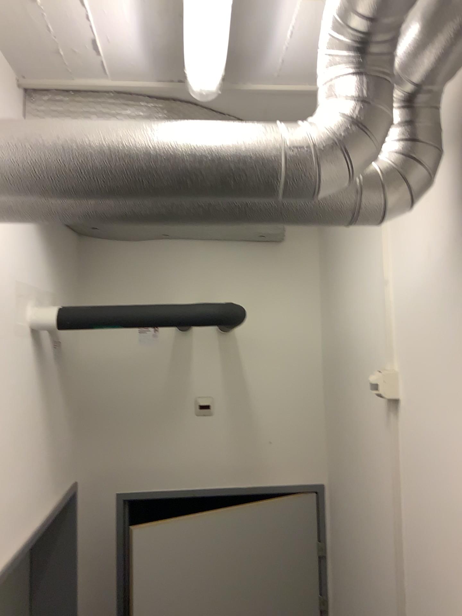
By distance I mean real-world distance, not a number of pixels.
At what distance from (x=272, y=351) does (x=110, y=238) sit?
0.96m

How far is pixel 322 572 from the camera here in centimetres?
245

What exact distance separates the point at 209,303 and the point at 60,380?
29.4 inches

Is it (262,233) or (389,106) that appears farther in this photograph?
(262,233)

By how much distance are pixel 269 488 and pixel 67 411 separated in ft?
3.30

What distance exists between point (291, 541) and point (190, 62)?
2.08 metres

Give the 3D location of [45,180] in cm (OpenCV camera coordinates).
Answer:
(-33, -22, 92)

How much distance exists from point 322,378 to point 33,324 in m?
1.38

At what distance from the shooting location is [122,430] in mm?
2430

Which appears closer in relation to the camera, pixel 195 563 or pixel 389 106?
pixel 389 106

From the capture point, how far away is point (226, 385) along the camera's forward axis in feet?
8.23

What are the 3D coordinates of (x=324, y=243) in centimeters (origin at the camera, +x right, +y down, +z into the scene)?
(45, -27, 241)

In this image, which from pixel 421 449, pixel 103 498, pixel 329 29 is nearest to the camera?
pixel 329 29

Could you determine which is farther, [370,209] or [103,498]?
[103,498]

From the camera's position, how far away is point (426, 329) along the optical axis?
142 centimetres

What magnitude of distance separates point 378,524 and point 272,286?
1.21 meters

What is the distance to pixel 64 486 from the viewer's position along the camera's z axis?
2211mm

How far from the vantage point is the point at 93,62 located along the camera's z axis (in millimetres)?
1562

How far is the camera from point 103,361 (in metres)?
2.44

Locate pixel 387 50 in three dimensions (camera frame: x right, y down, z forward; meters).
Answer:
(0.29, -0.46, 0.94)

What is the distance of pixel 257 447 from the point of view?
250cm

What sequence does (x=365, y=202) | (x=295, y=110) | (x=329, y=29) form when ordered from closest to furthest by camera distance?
1. (x=329, y=29)
2. (x=365, y=202)
3. (x=295, y=110)

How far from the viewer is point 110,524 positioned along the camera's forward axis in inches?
94.2
